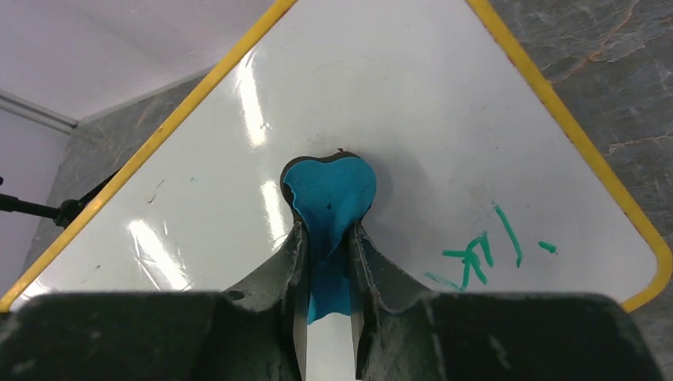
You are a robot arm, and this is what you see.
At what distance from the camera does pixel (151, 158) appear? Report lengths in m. ~0.163 m.
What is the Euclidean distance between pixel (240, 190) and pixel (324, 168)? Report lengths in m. ~0.053 m.
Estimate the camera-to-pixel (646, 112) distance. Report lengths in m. ~0.198 m.
